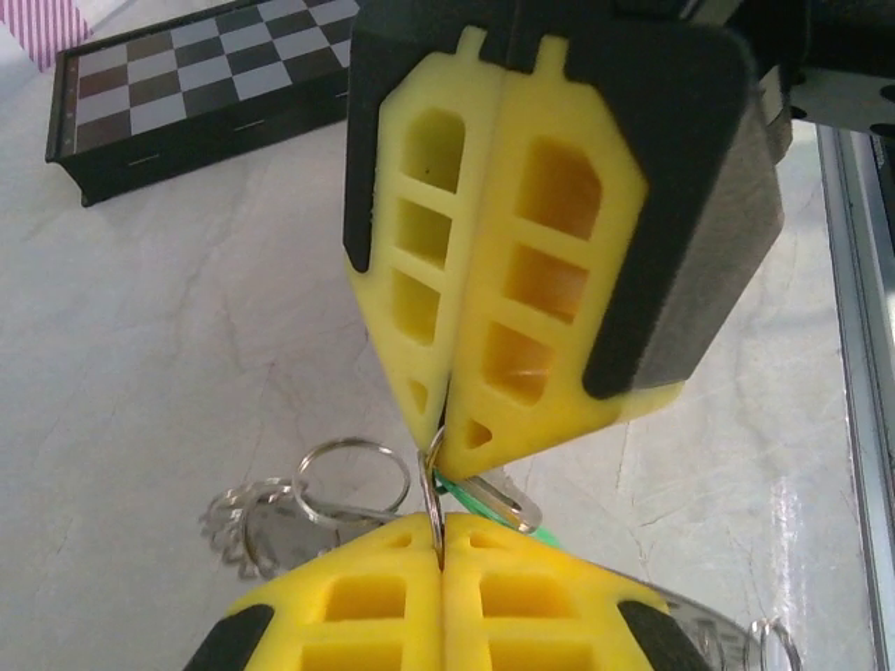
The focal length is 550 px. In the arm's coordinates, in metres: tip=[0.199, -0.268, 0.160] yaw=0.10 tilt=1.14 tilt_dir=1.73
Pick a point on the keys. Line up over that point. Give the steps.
Keys: at (232, 520)
Spot straight below the gripper: (492, 669)
Error right in the picture: about -0.115 m
Error up in the picture: about 0.061 m
Picture right, in the arm's axes = (cos(yaw), sin(yaw)) = (cos(0.10), sin(0.10)) = (0.995, 0.100)
Picture up, in the arm's axes = (-sin(yaw), cos(yaw)) = (-0.100, 0.995)
Move = error right * picture right + error up * picture up = -0.115 * (0.995, 0.100) + 0.061 * (-0.100, 0.995) = (-0.121, 0.049) m
Goal = tip + move = (0.199, -0.268) + (-0.121, 0.049) = (0.078, -0.219) m
Distance to move = sqrt((-0.121)^2 + 0.049^2) = 0.131 m
Lined up before moving (within 0.02 m)? 0.131 >= 0.02, so no
